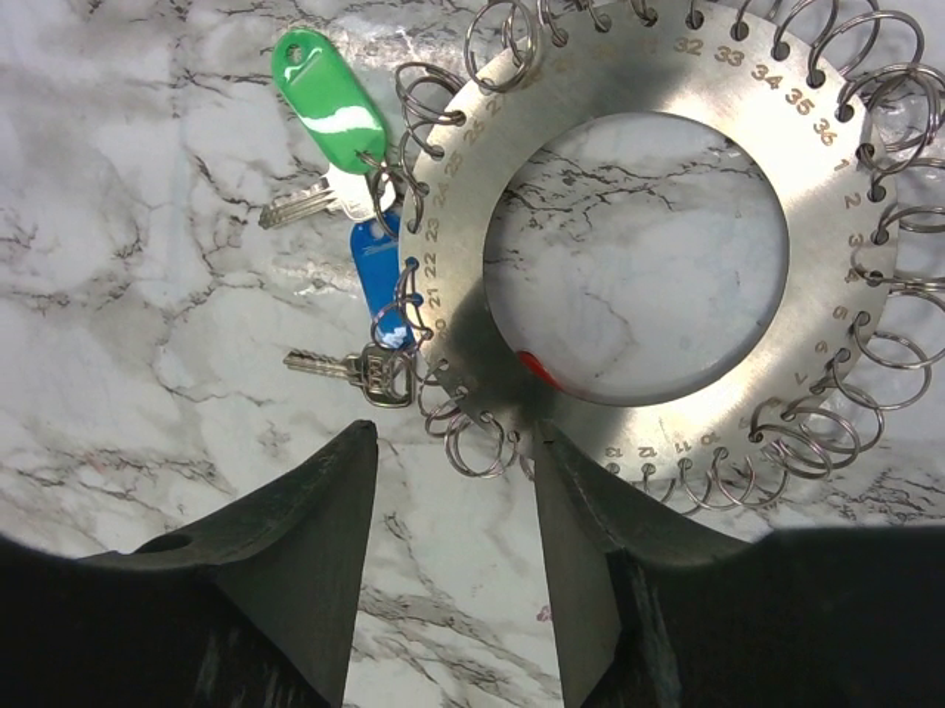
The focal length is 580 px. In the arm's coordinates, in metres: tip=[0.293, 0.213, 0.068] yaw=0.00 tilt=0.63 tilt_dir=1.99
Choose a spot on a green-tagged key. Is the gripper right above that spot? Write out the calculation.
Green-tagged key: pixel (332, 111)
Going straight down, the gripper lands at: (497, 377)
Error right in the image ≈ -0.053 m
Error up in the image ≈ 0.084 m
Image right, in the arm's axes = (cos(yaw), sin(yaw)) = (cos(0.00), sin(0.00)) = (1.000, 0.000)
Image up, in the arm's axes = (-sin(yaw), cos(yaw)) = (0.000, 1.000)
Move = error right × image right + error up × image up = -0.053 × (1.000, 0.000) + 0.084 × (0.000, 1.000) = (-0.053, 0.084) m
Target = tip + move = (0.293, 0.213) + (-0.053, 0.084) = (0.240, 0.297) m
Distance to move = √((-0.053)² + 0.084²) = 0.099 m
Lined up (within 0.02 m)? 0.099 ≥ 0.02, so no
